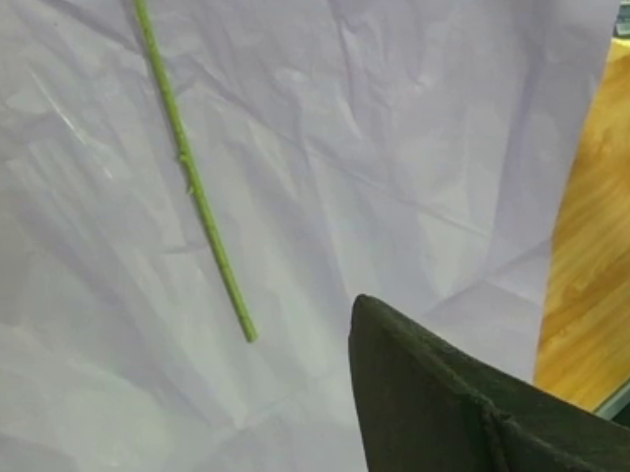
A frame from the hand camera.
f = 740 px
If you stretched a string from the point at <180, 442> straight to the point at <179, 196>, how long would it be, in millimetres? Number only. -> 129
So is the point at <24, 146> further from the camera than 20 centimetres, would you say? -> Yep.
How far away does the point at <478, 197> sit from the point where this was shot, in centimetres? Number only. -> 51
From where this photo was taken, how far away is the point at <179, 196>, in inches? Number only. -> 15
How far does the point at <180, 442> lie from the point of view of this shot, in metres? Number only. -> 0.37
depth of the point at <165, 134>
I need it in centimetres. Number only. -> 39
